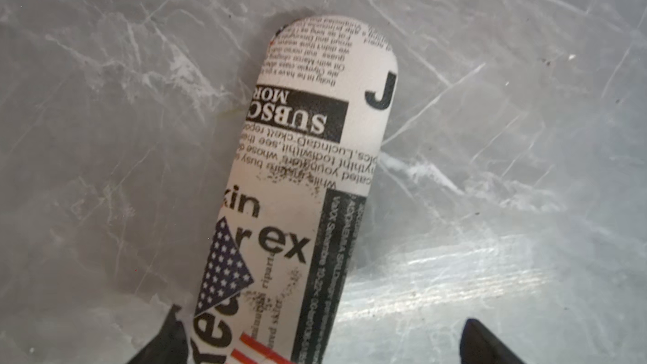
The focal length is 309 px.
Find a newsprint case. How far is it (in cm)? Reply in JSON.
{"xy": [300, 202], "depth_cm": 11.9}
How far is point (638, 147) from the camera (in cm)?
16.1
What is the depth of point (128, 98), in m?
0.154
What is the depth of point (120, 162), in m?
0.154
